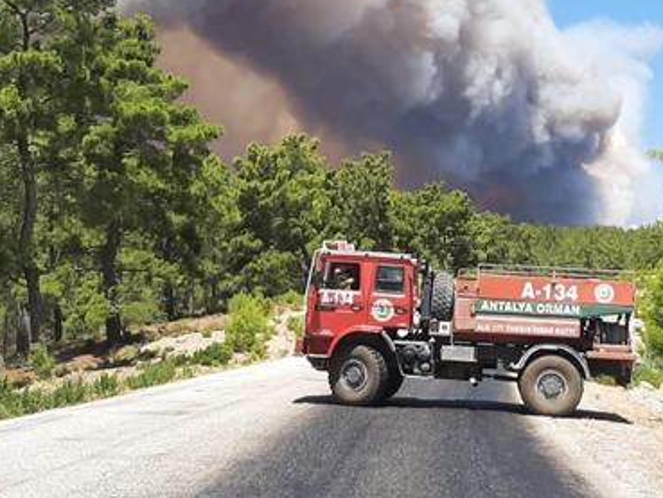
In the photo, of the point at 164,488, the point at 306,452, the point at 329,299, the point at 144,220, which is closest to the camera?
the point at 164,488

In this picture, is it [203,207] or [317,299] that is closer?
[317,299]

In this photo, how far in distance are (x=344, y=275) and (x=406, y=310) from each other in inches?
57.8

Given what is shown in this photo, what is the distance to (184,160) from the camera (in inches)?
1946

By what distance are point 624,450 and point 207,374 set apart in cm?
1815

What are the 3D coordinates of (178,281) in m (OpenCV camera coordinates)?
(-9.94, 2.06, 61.48)

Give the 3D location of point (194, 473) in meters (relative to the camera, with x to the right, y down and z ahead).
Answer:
(-1.54, 2.58, 10.85)

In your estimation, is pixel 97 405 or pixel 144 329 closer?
pixel 97 405

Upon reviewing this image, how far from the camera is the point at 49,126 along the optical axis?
3966cm

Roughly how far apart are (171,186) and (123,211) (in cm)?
395

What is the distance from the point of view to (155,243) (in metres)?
69.2

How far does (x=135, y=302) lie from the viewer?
56.6 meters

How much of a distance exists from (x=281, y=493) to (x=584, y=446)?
6.28 metres

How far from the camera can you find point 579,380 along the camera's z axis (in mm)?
17604

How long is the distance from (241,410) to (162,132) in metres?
30.8

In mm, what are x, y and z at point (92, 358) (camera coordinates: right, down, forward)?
(-11178, 5122, 44795)

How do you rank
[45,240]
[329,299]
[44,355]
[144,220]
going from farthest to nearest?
[45,240]
[144,220]
[44,355]
[329,299]

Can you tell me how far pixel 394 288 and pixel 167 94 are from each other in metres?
35.6

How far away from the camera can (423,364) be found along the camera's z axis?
59.4 feet

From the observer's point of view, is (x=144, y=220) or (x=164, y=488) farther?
(x=144, y=220)

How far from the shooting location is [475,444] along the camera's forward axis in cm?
1342

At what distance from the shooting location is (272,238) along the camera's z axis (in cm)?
7302

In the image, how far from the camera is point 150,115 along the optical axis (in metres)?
43.6
